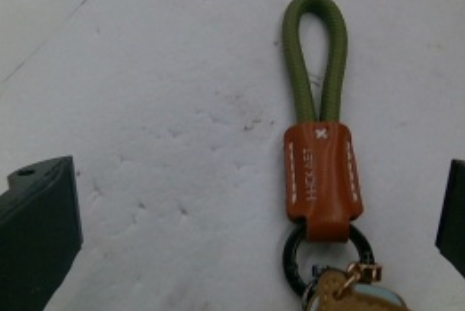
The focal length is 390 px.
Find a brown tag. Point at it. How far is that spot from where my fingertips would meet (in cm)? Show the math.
Where the fingertips would meet: pixel (253, 178), depth: about 11.4 cm
Brown tag: pixel (323, 194), depth: about 12.1 cm
Ahead = object depth - fingertip depth = 12.1 - 11.4 = 0.7 cm
Right of the fingertips: about 2.3 cm
Down from the fingertips: about 0.6 cm
Distance = sqrt(ahead^2 + right^2 + down^2) = sqrt(0.7^2 + 2.3^2 + 0.6^2) = 2.5 cm
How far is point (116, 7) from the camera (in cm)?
16.3
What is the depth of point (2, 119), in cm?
13.9
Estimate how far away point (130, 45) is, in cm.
15.6
